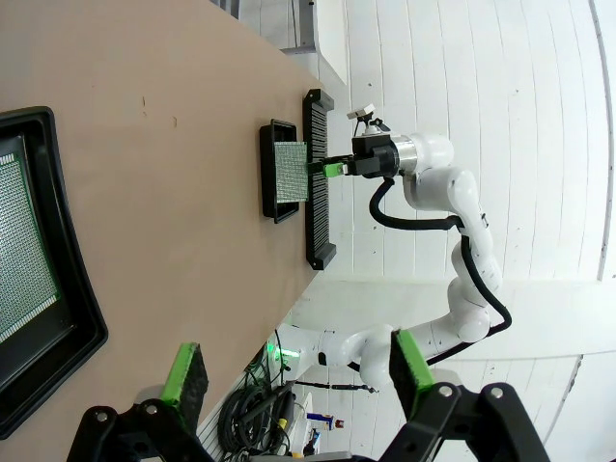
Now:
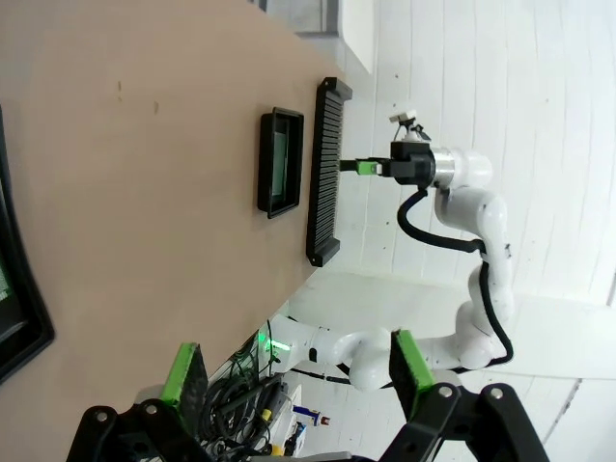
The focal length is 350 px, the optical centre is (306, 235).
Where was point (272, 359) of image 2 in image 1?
[283, 367]
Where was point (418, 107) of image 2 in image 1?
[392, 111]
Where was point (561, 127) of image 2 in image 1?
[533, 116]
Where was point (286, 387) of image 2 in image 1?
[296, 396]
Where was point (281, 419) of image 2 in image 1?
[297, 426]
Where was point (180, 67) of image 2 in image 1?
[192, 84]
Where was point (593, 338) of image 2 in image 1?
[588, 314]
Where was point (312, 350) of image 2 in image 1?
[320, 354]
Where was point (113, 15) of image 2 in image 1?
[135, 37]
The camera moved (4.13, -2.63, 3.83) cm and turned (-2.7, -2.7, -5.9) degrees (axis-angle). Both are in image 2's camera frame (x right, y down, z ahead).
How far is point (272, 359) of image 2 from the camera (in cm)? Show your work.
Match in image 1: (283, 367)
Lens distortion: too large to triangulate
Depth by eye ≈ 106.7 cm
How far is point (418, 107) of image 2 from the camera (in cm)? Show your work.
Match in image 1: (392, 111)
Lens distortion: too large to triangulate
Depth by eye ≈ 183.4 cm
